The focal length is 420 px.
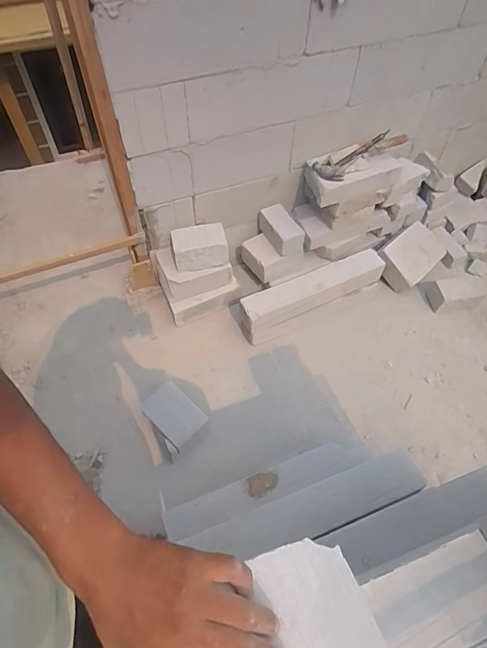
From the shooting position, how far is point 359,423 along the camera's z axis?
4.715 ft

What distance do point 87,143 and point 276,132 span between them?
1333 millimetres

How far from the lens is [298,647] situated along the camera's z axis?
0.337 metres

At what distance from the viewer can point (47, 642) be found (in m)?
0.348

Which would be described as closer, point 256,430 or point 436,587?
point 436,587

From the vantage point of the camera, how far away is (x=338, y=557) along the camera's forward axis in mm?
446

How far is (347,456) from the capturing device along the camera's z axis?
3.874 feet

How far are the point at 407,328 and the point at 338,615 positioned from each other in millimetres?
1447

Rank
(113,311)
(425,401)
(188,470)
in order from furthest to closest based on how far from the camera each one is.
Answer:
(113,311), (425,401), (188,470)

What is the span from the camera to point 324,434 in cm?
138.7

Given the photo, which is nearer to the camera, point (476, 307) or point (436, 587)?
point (436, 587)

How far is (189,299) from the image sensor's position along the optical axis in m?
1.629

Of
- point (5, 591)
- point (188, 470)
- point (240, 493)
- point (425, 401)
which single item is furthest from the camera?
point (425, 401)

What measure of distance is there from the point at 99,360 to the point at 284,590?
1.360 meters

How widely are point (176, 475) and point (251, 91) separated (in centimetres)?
124.3

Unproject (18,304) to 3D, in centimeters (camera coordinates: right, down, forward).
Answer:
(-95.3, -8.3, 175.8)

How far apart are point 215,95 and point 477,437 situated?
140.9cm

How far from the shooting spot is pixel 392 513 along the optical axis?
0.741 meters

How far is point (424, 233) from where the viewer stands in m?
1.804

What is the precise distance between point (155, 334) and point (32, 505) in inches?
52.25

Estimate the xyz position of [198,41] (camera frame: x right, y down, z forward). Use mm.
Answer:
(-122, -759, 1115)

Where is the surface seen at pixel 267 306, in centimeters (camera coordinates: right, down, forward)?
(8.9, -6.5, 152.6)

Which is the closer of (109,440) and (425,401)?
(109,440)
